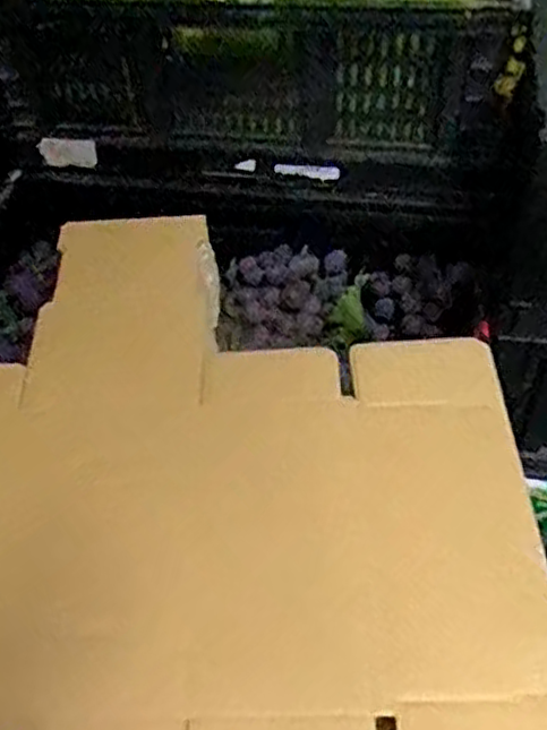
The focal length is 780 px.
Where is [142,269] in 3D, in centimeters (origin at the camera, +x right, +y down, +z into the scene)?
(-11.2, -8.1, 66.3)

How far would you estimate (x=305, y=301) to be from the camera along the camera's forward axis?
0.885 m

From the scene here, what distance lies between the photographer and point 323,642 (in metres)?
0.477

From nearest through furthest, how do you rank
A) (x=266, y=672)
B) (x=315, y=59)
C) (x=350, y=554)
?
1. (x=266, y=672)
2. (x=350, y=554)
3. (x=315, y=59)

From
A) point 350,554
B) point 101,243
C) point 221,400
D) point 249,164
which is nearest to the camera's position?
point 350,554

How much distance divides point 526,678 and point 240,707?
161 millimetres

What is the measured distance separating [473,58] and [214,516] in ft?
1.641

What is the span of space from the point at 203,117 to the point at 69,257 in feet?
0.955

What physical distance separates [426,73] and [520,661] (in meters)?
0.553

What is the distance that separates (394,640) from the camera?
47.6cm

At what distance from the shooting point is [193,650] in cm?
47.9

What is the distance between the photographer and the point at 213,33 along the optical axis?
0.794 meters

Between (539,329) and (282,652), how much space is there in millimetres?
408

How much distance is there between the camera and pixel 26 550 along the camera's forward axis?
53.0cm

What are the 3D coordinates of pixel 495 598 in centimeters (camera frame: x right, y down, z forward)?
(13.5, 14.2, 48.8)

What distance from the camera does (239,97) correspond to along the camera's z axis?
831mm

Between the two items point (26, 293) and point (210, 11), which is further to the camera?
point (26, 293)

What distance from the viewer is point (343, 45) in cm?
76.3

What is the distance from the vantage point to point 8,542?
53.5 cm

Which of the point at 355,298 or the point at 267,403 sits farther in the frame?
the point at 355,298

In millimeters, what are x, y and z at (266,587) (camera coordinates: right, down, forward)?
(-5, 144, 508)

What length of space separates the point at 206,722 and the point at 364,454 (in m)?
0.207

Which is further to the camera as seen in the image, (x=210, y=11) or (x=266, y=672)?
(x=210, y=11)
